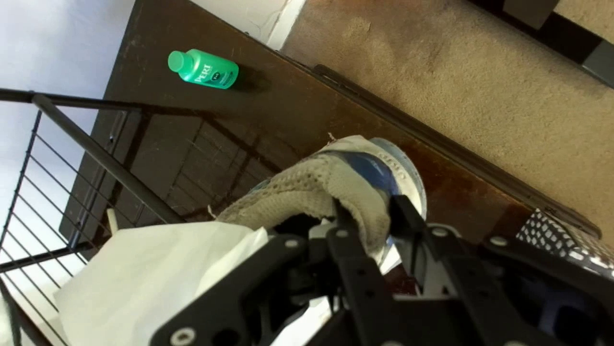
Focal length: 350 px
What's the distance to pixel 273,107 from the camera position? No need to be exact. 0.46 m or so.
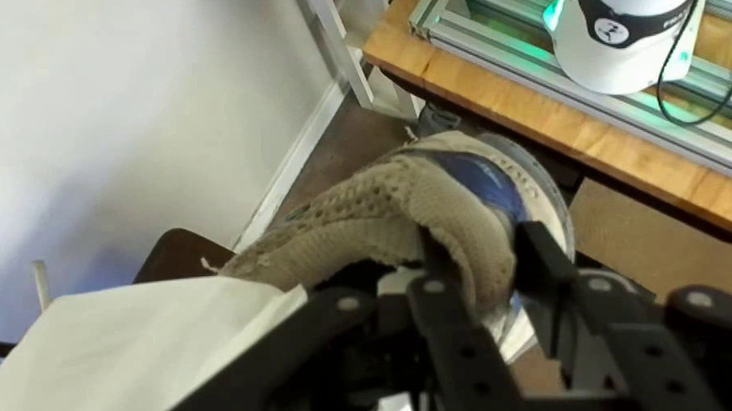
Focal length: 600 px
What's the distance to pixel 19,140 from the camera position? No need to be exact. 0.87 m or so.
